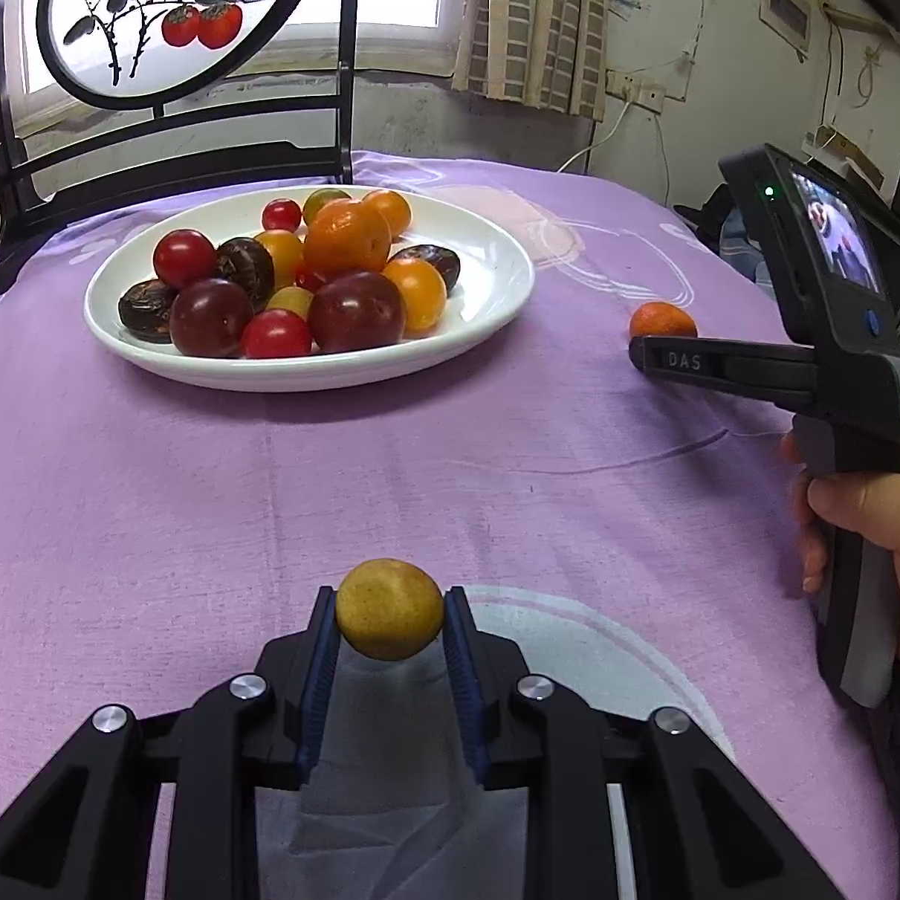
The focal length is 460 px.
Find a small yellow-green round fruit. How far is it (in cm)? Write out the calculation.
Location: (389, 608)
Edges: (336, 609), (443, 609)
Size in the image = 443 - 336 = 107 px
Physical size ≈ 2.6 cm
Depth = focal length × physical size / size in the image = 460 × 2.6 / 107 = 11.2 cm
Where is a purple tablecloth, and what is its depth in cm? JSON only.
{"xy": [99, 521], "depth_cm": 14.7}
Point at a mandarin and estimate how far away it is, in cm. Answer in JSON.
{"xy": [662, 320], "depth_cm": 22.1}
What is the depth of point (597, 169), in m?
0.860
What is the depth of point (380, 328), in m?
0.175
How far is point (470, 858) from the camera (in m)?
0.092
